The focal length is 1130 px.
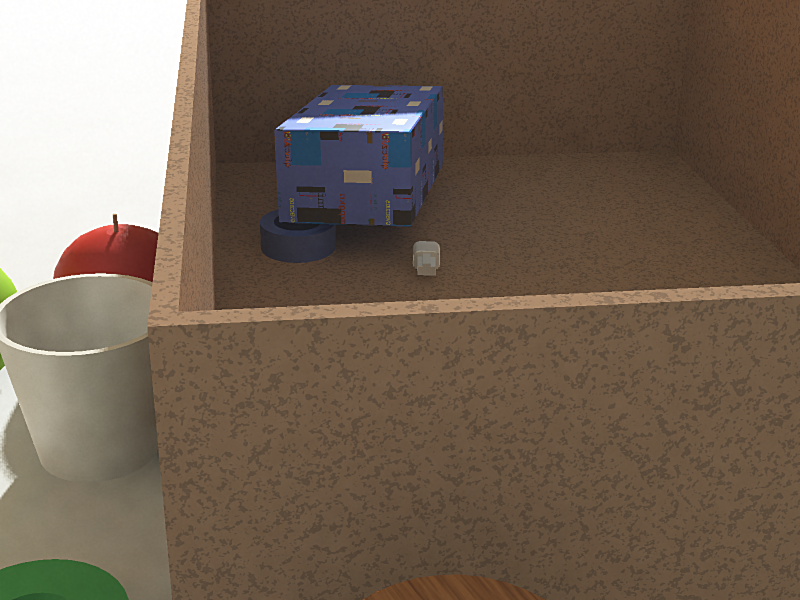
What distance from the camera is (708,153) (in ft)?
2.912

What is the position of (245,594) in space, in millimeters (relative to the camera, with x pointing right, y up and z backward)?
(-49, -93, -358)

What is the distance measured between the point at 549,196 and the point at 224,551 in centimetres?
56.0

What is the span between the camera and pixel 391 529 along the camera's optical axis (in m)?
0.354

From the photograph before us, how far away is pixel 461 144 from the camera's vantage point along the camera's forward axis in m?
0.932

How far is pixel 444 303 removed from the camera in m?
0.327

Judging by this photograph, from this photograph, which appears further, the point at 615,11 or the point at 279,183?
the point at 615,11

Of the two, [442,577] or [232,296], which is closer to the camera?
[442,577]

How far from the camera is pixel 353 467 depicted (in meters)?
0.342

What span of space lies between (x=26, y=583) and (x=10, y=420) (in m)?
0.154

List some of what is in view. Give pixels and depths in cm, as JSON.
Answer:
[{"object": "cup", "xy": [83, 390], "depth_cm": 49.7}, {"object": "box", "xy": [360, 155], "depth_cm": 71.9}]

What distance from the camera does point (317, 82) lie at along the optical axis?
89.1 centimetres

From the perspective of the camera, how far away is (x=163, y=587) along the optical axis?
466mm

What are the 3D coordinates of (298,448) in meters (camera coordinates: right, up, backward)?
(-0.030, -0.044, -0.336)

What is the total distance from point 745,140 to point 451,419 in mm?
558

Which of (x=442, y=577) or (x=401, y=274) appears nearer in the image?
(x=442, y=577)

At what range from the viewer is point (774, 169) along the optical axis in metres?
0.779

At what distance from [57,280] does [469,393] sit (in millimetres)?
287
